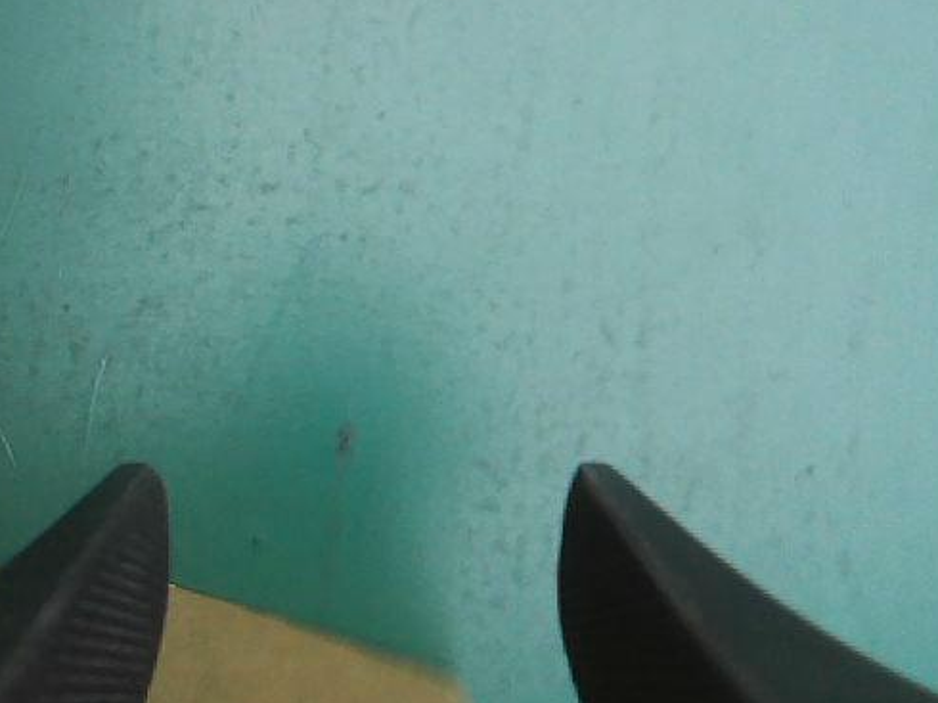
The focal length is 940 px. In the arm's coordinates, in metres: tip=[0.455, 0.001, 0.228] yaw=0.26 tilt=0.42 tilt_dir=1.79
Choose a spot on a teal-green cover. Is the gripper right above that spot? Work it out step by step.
Teal-green cover: pixel (370, 156)
Where the gripper would land: (338, 425)
Error right in the image ≈ 0.007 m
Error up in the image ≈ 0.077 m
Image right, in the arm's axes = (cos(yaw), sin(yaw)) = (cos(0.26), sin(0.26)) = (0.966, 0.257)
Image up, in the arm's axes = (-sin(yaw), cos(yaw)) = (-0.257, 0.966)
Move = error right * image right + error up * image up = 0.007 * (0.966, 0.257) + 0.077 * (-0.257, 0.966) = (-0.013, 0.076) m
Goal = tip + move = (0.455, 0.001) + (-0.013, 0.076) = (0.442, 0.077) m
Length of the move = sqrt((-0.013)^2 + 0.076^2) = 0.077 m
Lined up (within 0.02 m)? 0.077 >= 0.02, so no
